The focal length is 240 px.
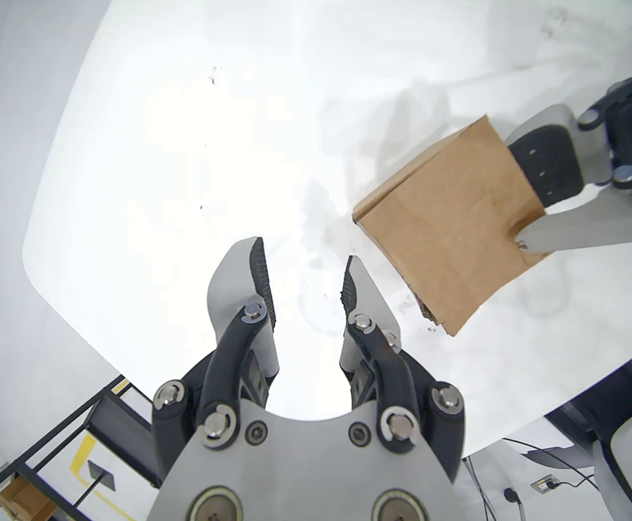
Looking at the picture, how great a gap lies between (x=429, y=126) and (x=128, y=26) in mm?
286

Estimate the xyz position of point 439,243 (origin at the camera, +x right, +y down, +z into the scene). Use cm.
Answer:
(6.4, -0.9, 12.8)

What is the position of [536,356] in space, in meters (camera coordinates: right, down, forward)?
(0.209, 0.091, 0.222)

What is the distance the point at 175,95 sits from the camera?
0.212m

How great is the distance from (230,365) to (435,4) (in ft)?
0.864

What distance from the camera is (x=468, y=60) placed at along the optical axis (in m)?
0.173

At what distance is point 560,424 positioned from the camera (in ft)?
1.927

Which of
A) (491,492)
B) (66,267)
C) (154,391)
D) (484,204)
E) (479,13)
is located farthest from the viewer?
(491,492)

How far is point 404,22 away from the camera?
17.3 cm

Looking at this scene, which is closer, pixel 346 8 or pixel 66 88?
pixel 346 8

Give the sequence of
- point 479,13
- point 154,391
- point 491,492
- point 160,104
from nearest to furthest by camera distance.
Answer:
point 479,13 → point 160,104 → point 154,391 → point 491,492

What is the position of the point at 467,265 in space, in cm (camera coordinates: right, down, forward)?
(8.0, 0.2, 12.8)

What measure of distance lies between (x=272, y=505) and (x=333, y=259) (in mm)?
192

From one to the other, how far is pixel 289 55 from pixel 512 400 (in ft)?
1.252

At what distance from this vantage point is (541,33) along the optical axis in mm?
159

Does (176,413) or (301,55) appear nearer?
(176,413)

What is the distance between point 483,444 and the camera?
254mm

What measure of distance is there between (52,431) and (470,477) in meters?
1.633

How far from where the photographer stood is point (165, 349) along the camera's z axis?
0.297m

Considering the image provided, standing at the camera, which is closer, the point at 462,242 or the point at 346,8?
the point at 462,242

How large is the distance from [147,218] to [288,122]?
17.9 cm

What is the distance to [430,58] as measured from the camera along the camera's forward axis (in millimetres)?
176

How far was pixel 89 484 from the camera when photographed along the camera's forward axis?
5.129 feet
